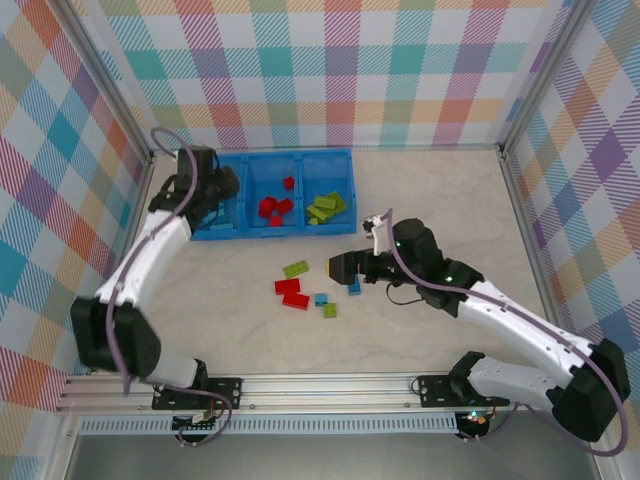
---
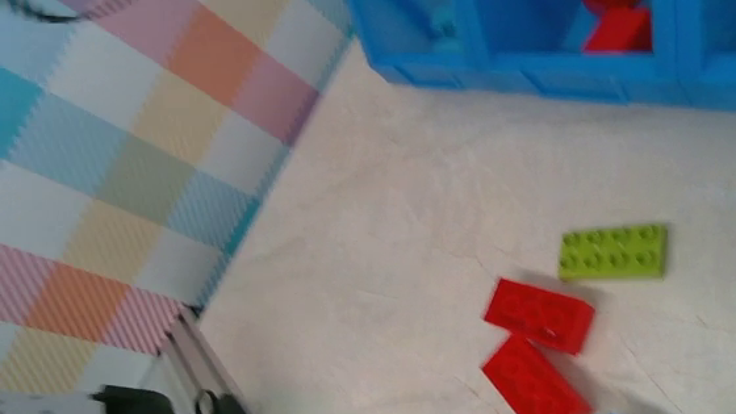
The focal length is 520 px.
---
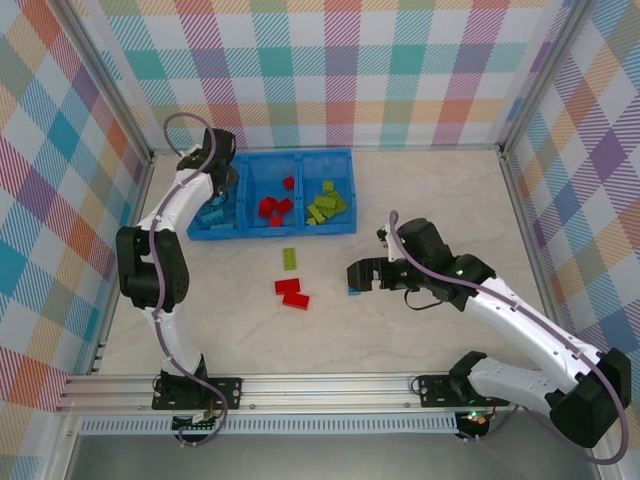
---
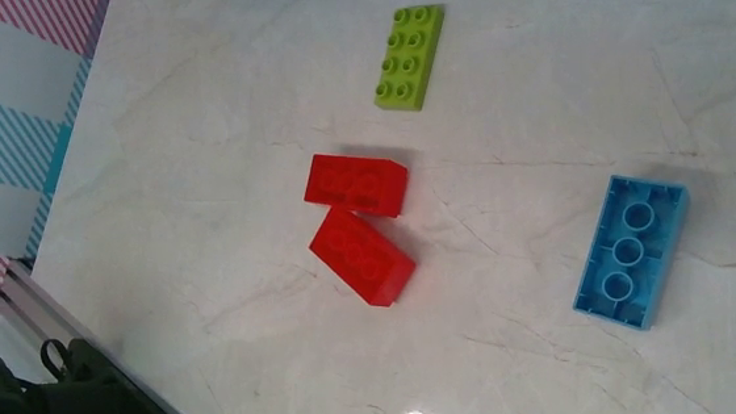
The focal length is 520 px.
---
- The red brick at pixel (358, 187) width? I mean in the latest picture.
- 0.032 m.
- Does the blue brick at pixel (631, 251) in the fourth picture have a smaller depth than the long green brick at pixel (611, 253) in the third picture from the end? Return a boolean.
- True
